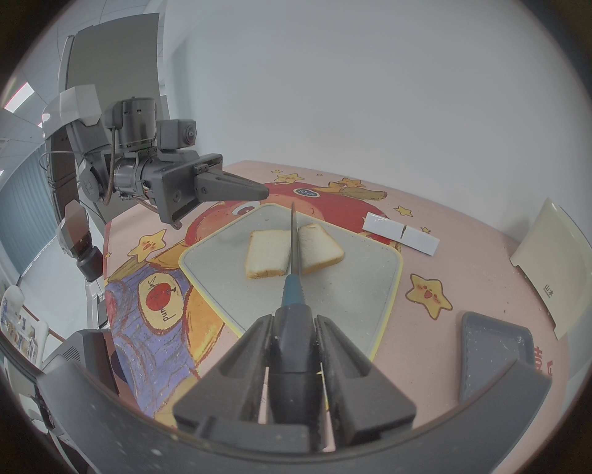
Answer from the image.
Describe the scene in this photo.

A gripper holding a knife-like tool points at a pale board with sliced bread on it. The board sits on a pink table covered in colourful cartoon artwork, with a grey tray to the right. Another robot arm reaches in from the left, and a plain pale wall is behind the table.

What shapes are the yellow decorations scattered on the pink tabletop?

Stars

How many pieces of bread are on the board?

There are two pieces of bread on the board.

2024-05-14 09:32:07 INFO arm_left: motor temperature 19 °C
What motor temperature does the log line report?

19 °C

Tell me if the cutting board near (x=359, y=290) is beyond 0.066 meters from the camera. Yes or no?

Yes

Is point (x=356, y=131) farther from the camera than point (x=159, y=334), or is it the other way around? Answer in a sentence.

Of point (x=356, y=131) and point (x=159, y=334), the one with the larger depth is point (x=356, y=131).

